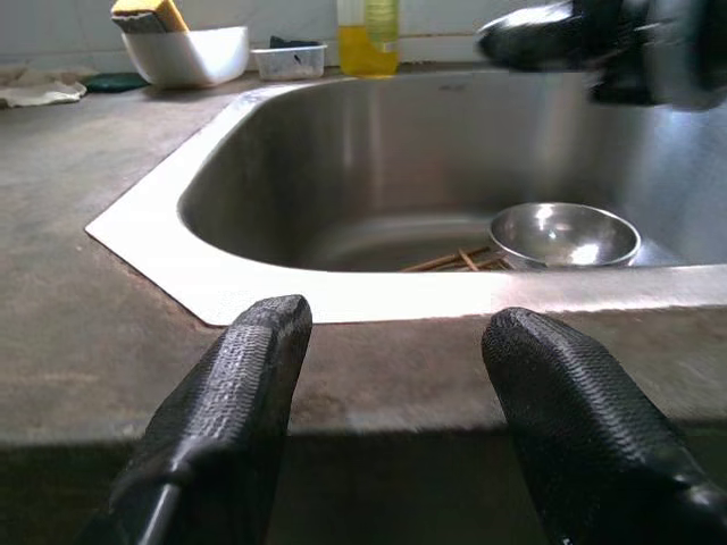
<question>How far into the scene is the spot at (667,428), counting from the camera? Roughly is fine.</question>
<answer>6 centimeters</answer>
<question>Camera-to-spot at (23,195) range? Roughly is fine.</question>
<answer>24 centimeters</answer>
<question>I need the actual distance from the spot at (667,428) to the spot at (519,199), not the on-screen one. Roughly is fine.</question>
<answer>57 centimeters</answer>
<question>For my depth test, please say which of the spot at (199,154) and the spot at (542,511) is the farther object.</question>
<answer>the spot at (199,154)</answer>
